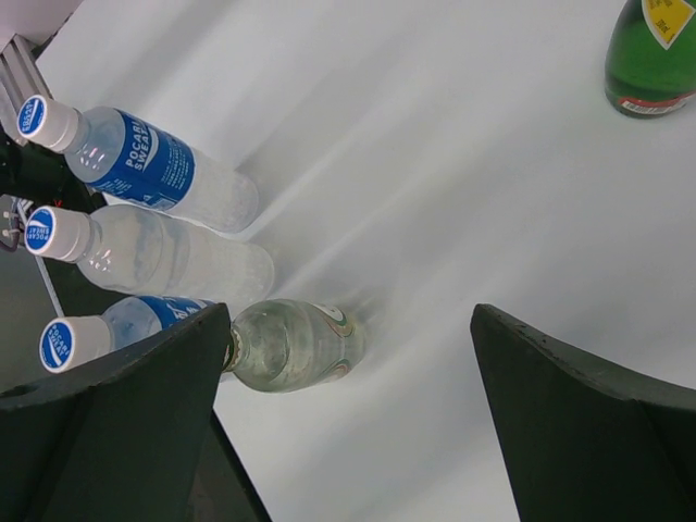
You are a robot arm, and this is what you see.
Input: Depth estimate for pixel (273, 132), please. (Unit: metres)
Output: 0.450
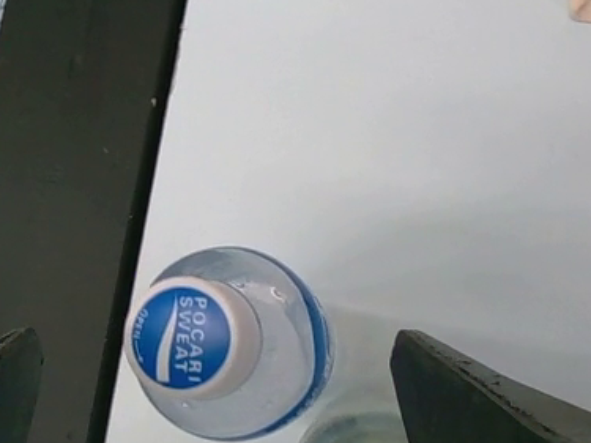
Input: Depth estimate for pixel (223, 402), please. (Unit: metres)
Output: 0.169
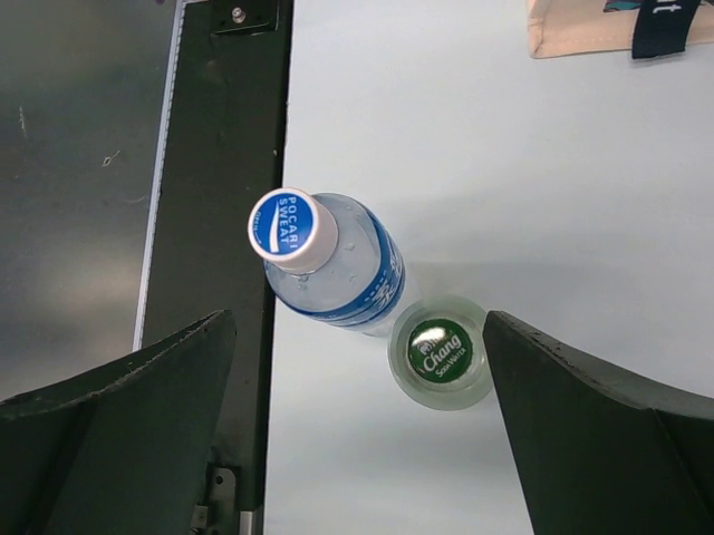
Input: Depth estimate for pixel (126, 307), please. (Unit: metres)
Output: 0.410
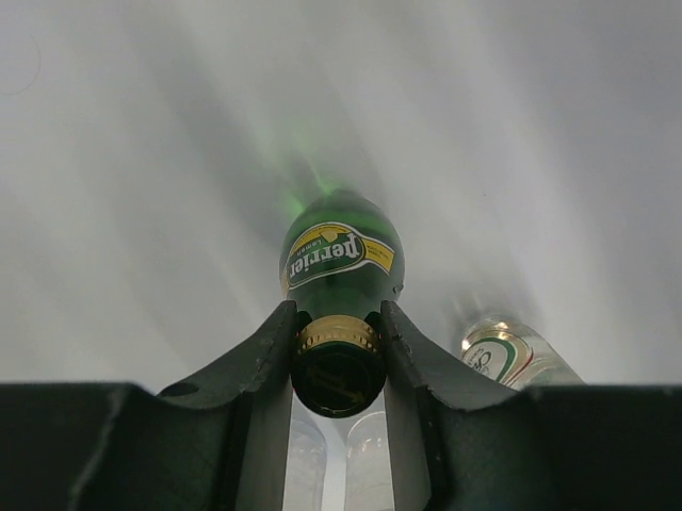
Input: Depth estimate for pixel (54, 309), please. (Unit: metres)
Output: 0.317
